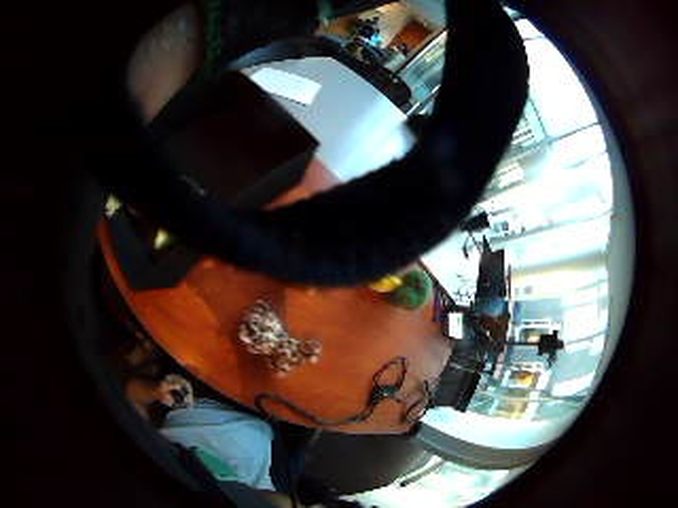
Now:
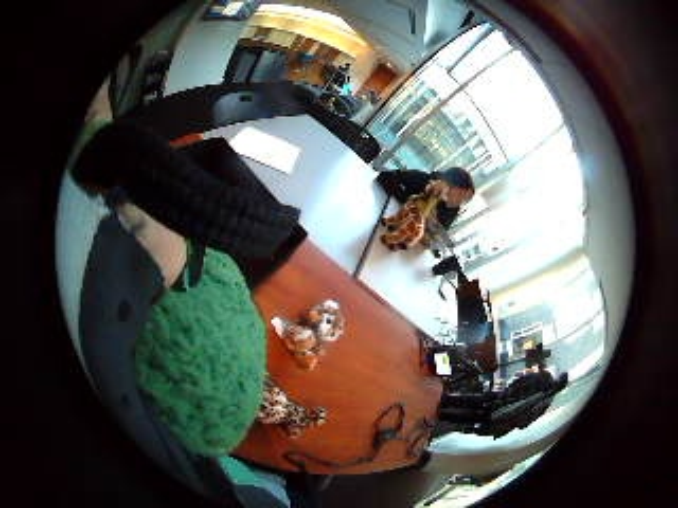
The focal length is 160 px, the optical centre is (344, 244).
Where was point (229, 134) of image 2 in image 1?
[247, 74]
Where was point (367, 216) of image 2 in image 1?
[393, 155]
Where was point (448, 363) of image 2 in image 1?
[461, 325]
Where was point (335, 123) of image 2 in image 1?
[362, 67]
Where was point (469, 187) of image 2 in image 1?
[504, 143]
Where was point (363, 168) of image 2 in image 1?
[391, 109]
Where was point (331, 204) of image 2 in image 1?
[353, 136]
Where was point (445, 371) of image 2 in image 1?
[457, 334]
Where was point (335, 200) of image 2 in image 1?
[358, 133]
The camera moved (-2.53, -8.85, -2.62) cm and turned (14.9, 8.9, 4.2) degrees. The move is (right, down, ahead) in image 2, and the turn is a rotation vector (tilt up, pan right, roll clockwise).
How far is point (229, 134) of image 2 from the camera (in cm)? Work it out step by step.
In image 1: (247, 74)
Lens distortion: too large to triangulate
Estimated depth ≈ 44.4 cm
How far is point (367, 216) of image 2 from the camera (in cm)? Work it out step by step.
In image 1: (393, 155)
Lens distortion: too large to triangulate
Estimated depth ≈ 72.2 cm
